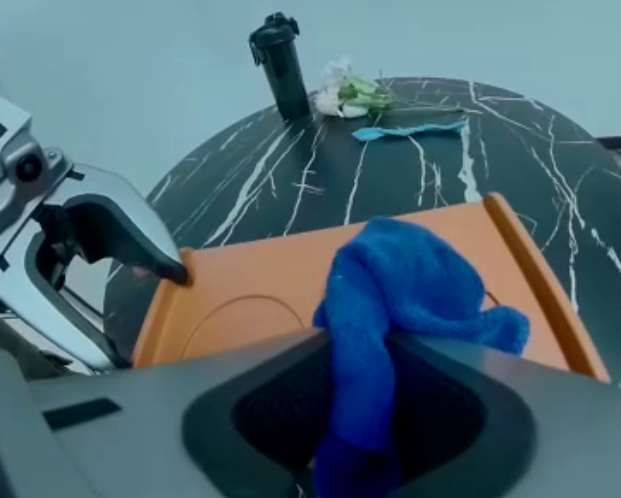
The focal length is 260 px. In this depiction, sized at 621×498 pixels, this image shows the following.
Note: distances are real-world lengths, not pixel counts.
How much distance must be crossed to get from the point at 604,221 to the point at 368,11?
3.619ft

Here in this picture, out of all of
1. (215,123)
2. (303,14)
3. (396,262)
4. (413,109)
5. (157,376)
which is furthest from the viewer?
(215,123)

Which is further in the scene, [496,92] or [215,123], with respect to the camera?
[215,123]

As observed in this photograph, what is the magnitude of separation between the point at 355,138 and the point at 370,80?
0.141 m

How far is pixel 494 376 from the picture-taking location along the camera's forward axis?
0.061 m

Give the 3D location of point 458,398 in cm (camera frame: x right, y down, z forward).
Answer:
(4.1, 4.6, 6.5)

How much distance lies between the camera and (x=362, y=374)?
0.098m

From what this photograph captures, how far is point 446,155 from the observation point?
0.997 ft

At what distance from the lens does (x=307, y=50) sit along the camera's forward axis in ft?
3.030

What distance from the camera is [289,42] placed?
1.388 ft

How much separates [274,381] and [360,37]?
3.943 ft

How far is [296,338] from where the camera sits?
104mm

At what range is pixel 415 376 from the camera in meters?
0.085

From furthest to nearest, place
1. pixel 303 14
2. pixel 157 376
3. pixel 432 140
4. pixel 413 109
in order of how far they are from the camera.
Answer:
pixel 303 14 → pixel 413 109 → pixel 432 140 → pixel 157 376

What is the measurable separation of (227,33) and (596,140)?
1.307 m

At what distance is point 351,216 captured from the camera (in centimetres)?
28.5

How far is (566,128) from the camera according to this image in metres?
0.258

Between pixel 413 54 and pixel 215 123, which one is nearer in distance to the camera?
pixel 413 54

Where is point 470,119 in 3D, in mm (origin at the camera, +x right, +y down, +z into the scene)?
(264, -214, 345)

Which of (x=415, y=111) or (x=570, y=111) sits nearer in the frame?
(x=415, y=111)

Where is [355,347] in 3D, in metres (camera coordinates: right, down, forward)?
(0.016, 0.038, 0.099)

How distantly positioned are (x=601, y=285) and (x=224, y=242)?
395 millimetres

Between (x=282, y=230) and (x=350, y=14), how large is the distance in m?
1.032
